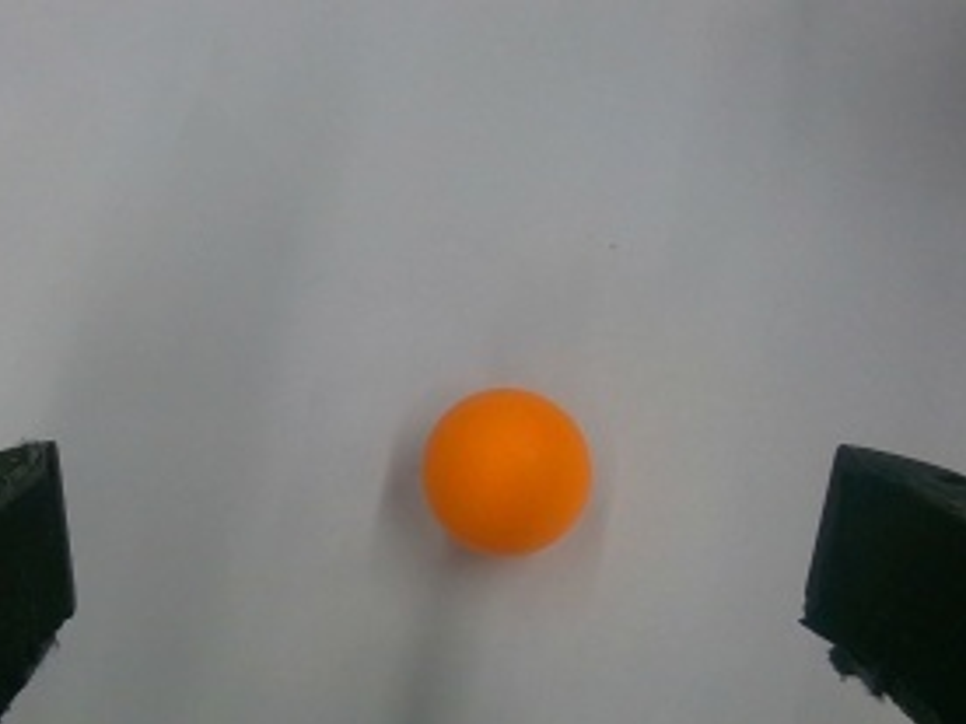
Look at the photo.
The ball sits 16.9 cm from the camera.
Side to side, the width of the ball is about 3.9 cm.
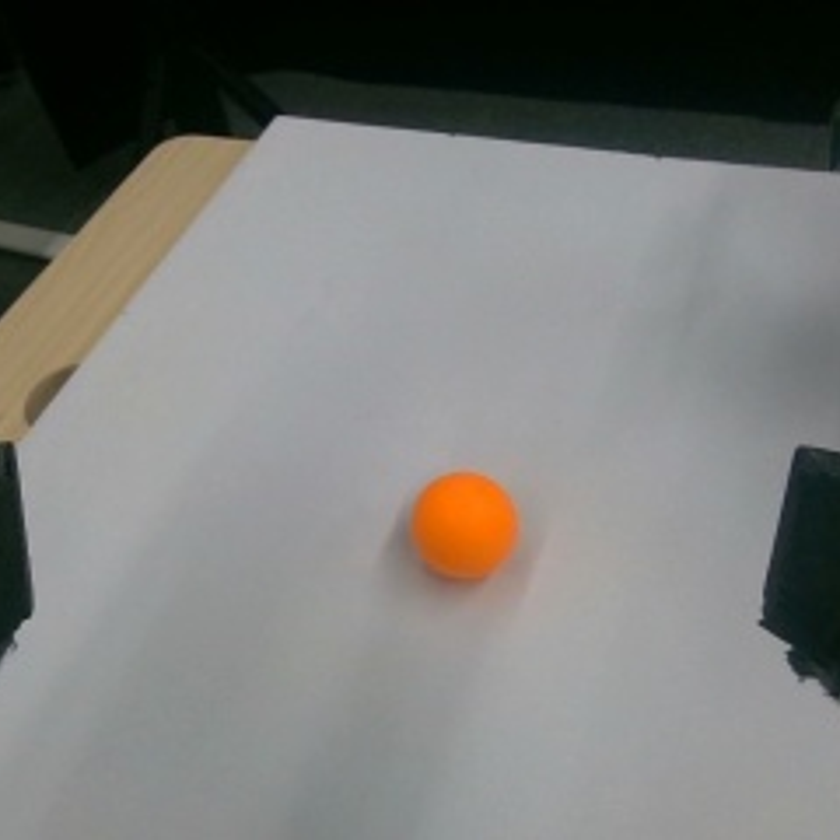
The ball sits 27.5 cm from the camera.
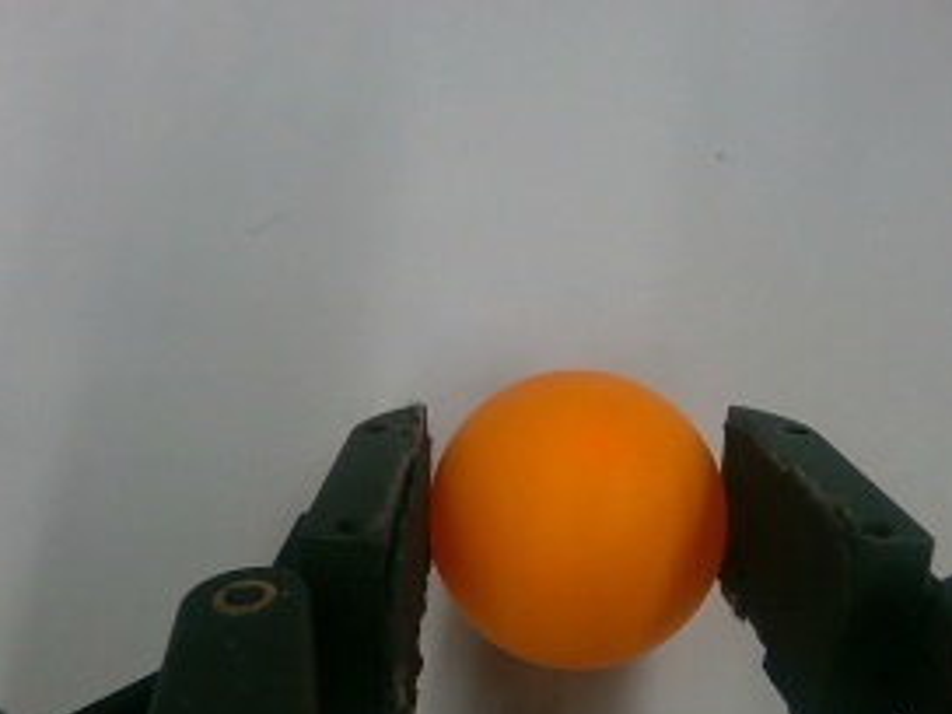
The small smooth orange plastic ball sits 7.6 cm from the camera.
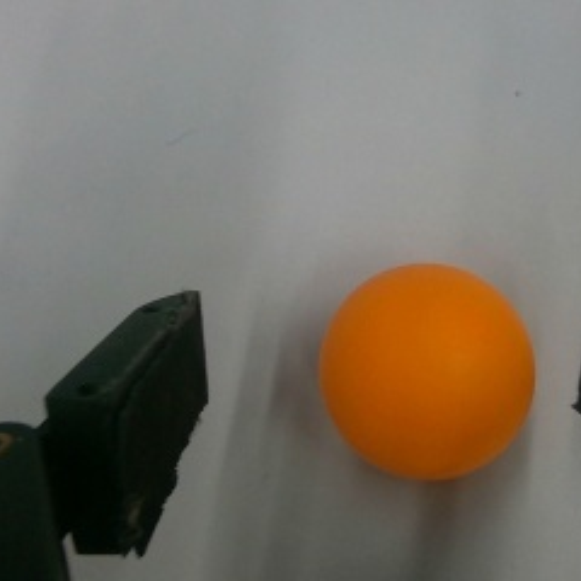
The ball sits 8.5 cm from the camera.
